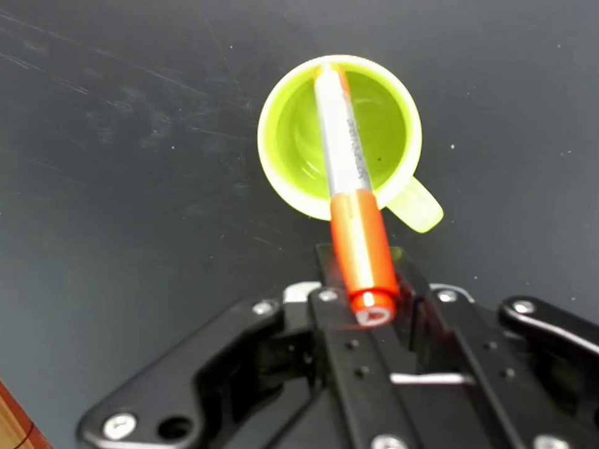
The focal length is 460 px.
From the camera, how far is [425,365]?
0.130m

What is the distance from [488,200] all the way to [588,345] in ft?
0.784

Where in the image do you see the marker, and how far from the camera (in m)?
(342, 138), 0.185 m

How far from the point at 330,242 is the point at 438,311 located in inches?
9.36

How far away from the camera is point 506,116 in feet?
1.032

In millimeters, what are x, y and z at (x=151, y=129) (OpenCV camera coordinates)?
(-116, -75, 355)

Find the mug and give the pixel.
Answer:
(385, 128)

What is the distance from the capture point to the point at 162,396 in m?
0.087

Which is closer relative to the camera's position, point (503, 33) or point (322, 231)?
point (503, 33)

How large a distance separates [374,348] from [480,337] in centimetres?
2.5

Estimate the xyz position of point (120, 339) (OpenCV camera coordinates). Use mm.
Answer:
(-167, 107, 418)

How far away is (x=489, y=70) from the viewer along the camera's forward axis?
308mm

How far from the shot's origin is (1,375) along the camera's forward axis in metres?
0.454

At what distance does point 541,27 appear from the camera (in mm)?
297

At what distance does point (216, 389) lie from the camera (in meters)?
0.095

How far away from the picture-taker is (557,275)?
13.38 inches

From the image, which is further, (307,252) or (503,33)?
(307,252)

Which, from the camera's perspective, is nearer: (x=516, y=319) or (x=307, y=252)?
(x=516, y=319)

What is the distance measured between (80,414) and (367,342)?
1.500 feet
